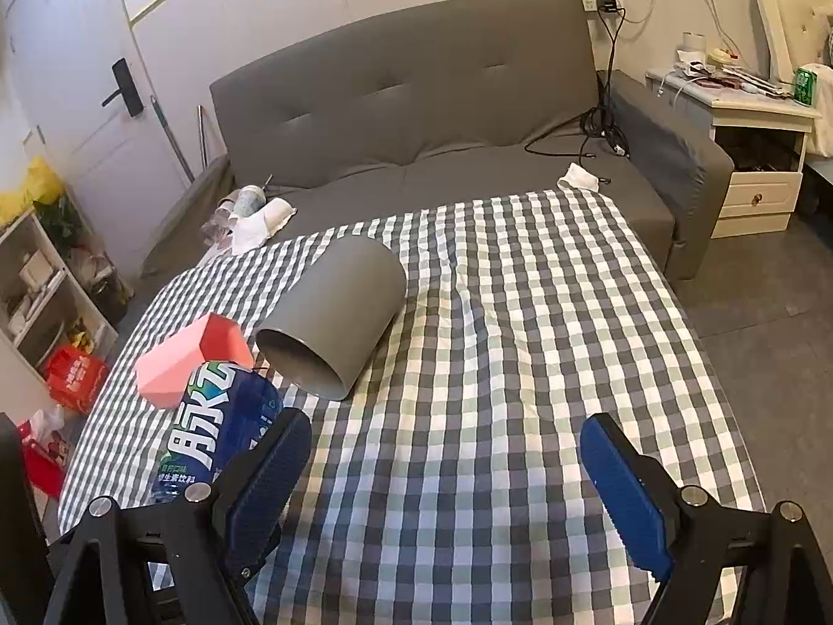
Which way would a fan aimed from the grey cup at the pink block near 165,369 push the air, right or left as seen by the camera?
Left
Starting at the pink block near 165,369 in the picture, which direction, left or right, leads horizontally to the grey cup?
Right
